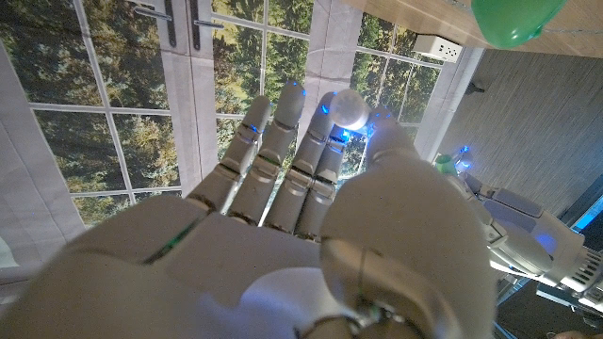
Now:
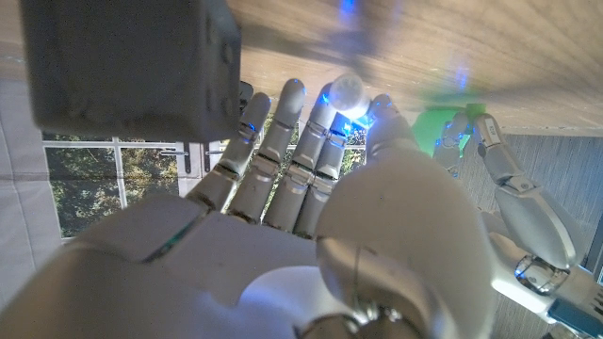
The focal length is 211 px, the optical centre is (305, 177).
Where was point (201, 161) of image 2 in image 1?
[188, 32]
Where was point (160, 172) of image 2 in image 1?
[138, 39]
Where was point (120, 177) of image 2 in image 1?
[86, 35]
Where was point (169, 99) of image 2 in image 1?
out of view
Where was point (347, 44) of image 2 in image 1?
out of view
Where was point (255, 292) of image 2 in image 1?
moved
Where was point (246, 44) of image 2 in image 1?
out of view
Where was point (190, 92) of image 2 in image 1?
out of view
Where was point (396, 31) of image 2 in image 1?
out of view
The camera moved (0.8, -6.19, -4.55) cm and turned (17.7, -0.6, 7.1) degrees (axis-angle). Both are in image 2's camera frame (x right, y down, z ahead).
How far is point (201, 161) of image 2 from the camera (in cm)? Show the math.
Same point in image 1: (188, 32)
Lens distortion: small, but non-square pixels can throw off triangulation
Estimated depth ≈ 54.9 cm
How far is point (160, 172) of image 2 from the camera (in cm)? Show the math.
Same point in image 1: (138, 39)
Lens distortion: small, but non-square pixels can throw off triangulation
Estimated depth ≈ 51.7 cm
